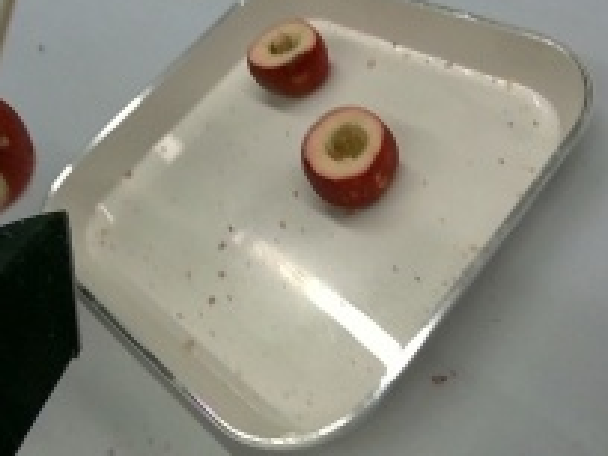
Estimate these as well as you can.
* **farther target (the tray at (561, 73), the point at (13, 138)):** The tray at (561, 73).
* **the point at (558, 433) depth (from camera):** 6 inches.
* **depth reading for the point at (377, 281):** 8 inches.
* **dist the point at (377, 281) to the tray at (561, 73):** 3 inches.
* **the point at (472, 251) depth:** 7 inches.
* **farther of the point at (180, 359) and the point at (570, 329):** The point at (180, 359).
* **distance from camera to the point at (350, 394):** 7 inches.
